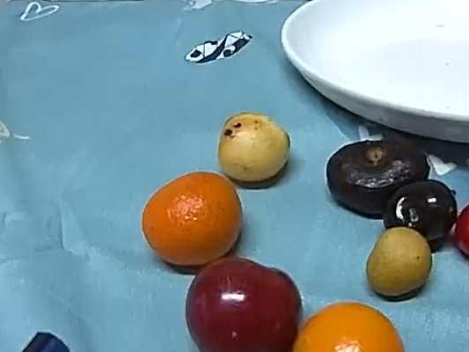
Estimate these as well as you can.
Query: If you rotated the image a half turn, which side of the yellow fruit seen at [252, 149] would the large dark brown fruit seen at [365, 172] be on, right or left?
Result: Left
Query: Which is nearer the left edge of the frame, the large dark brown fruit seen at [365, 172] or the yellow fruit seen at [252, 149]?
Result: The yellow fruit
